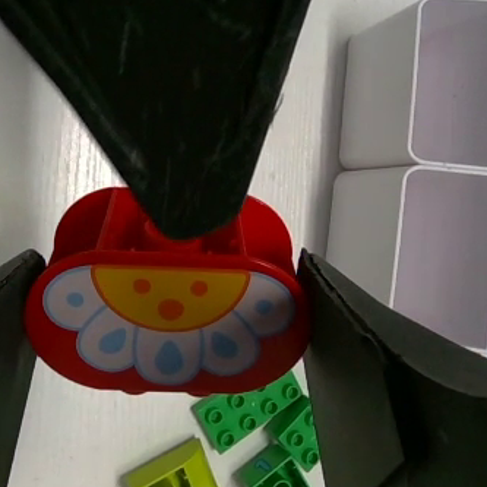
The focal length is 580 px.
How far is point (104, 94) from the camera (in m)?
0.076
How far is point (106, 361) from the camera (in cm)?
12.8
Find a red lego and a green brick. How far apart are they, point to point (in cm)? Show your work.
Red lego: at (135, 310), depth ≈ 12.3 cm
Green brick: at (272, 478), depth ≈ 33.6 cm
Difference in the image plane ≈ 15.2 cm
Depth difference = 33.6 - 12.3 = 21.3 cm
Straight-line distance = √(difference in the image plane² + depth difference²) = √(15.2² + 21.3²) = 26.2 cm
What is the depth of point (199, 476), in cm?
32.0
